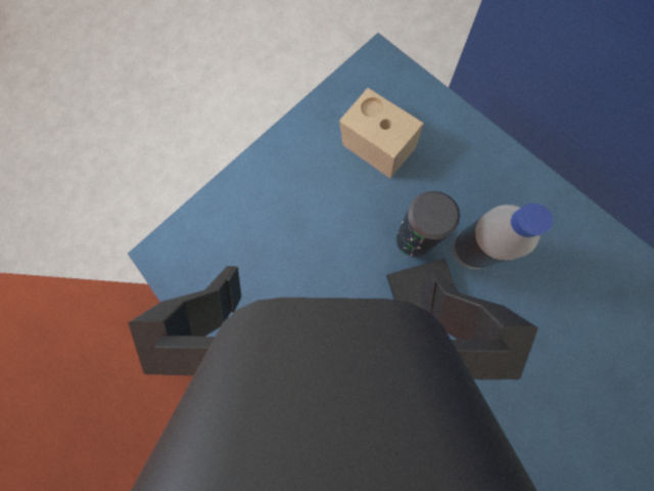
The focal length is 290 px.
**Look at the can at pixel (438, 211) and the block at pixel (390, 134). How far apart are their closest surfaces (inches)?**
3 inches

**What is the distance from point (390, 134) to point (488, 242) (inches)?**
8 inches

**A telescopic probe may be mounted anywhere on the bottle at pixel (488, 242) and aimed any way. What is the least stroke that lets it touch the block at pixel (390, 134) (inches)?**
5 inches

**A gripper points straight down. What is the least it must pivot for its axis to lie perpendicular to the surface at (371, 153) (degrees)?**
90 degrees

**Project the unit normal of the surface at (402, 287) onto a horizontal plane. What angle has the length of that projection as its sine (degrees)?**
0 degrees

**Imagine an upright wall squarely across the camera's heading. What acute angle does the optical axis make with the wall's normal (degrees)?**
77 degrees

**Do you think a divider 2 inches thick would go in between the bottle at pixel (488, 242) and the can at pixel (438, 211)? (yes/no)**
no

